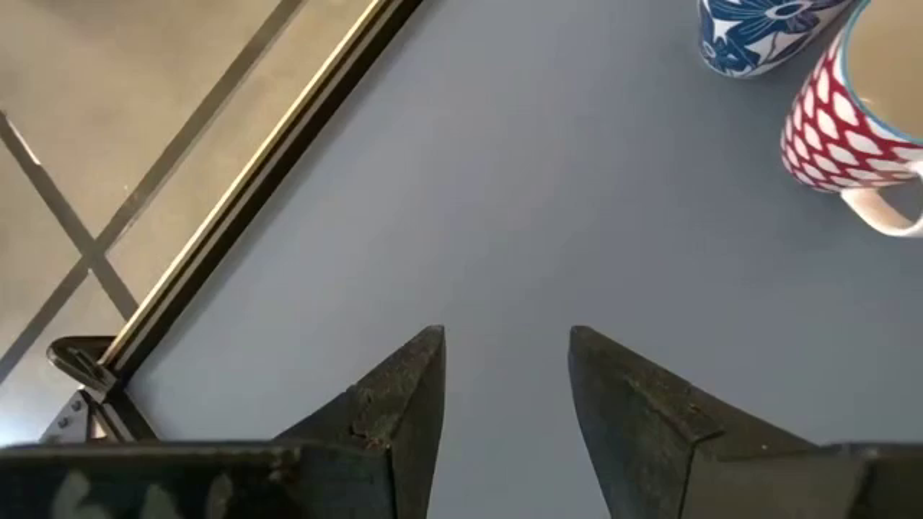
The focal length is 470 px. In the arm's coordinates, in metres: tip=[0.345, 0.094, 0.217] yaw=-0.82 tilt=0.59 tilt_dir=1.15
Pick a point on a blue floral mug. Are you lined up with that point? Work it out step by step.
Blue floral mug: pixel (763, 26)
Where the gripper would land: (563, 351)
Gap right in the picture ~ 0.118 m
Gap up in the picture ~ 0.170 m
Picture right, in the arm's axes = (cos(yaw), sin(yaw)) = (cos(-0.82), sin(-0.82)) = (0.682, -0.731)
Picture up, in the arm's axes = (-sin(yaw), cos(yaw)) = (0.731, 0.682)
Move = gap right * picture right + gap up * picture up = 0.118 * (0.682, -0.731) + 0.170 * (0.731, 0.682) = (0.205, 0.030) m
New position = tip + move = (0.345, 0.094) + (0.205, 0.030) = (0.550, 0.124) m
Length of the move = sqrt(0.205**2 + 0.030**2) = 0.207 m
Lined up (within 0.02 m)? 0.207 >= 0.02, so no
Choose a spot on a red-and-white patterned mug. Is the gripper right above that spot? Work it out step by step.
Red-and-white patterned mug: pixel (845, 123)
Where the gripper would land: (563, 351)
Gap right in the picture ~ 0.135 m
Gap up in the picture ~ 0.099 m
Picture right, in the arm's axes = (cos(yaw), sin(yaw)) = (cos(-0.82), sin(-0.82)) = (0.682, -0.731)
Picture up, in the arm's axes = (-sin(yaw), cos(yaw)) = (0.731, 0.682)
Move = gap right * picture right + gap up * picture up = 0.135 * (0.682, -0.731) + 0.099 * (0.731, 0.682) = (0.164, -0.031) m
New position = tip + move = (0.345, 0.094) + (0.164, -0.031) = (0.509, 0.063) m
Length of the move = sqrt(0.164**2 + (-0.031)**2) = 0.167 m
Lined up (within 0.02 m)? 0.167 >= 0.02, so no
